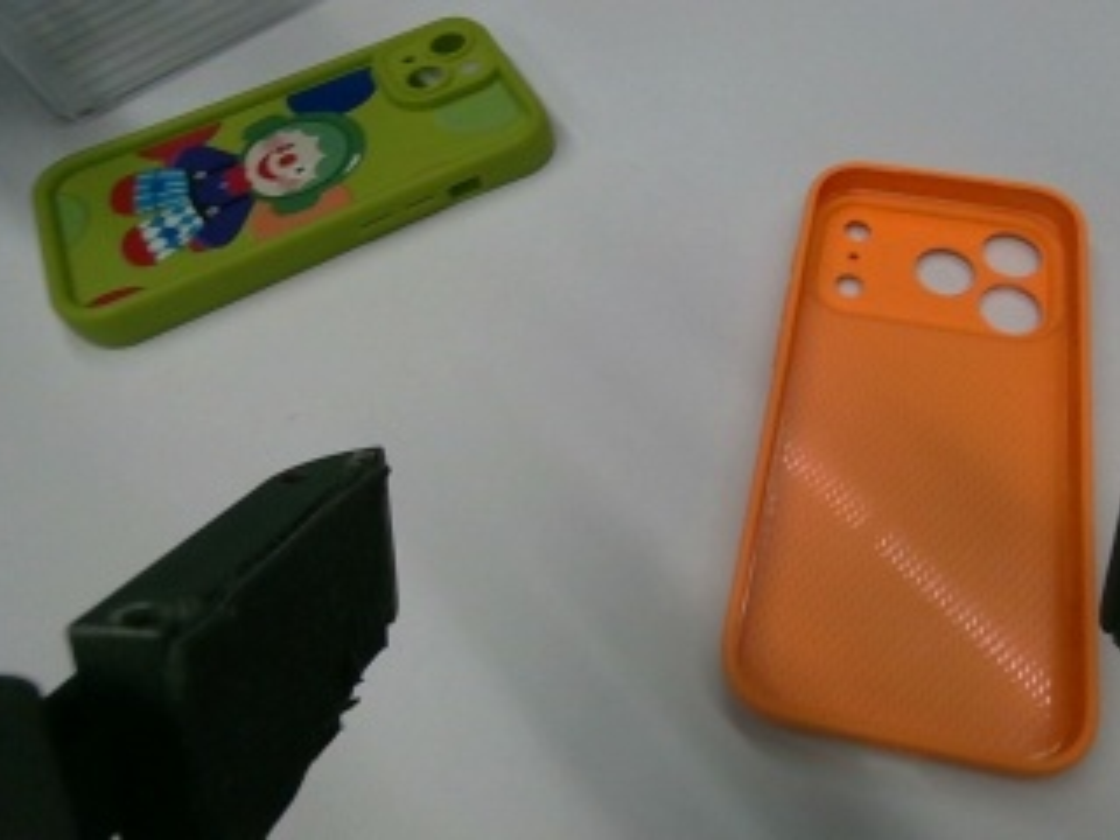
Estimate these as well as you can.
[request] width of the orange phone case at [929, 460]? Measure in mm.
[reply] 77
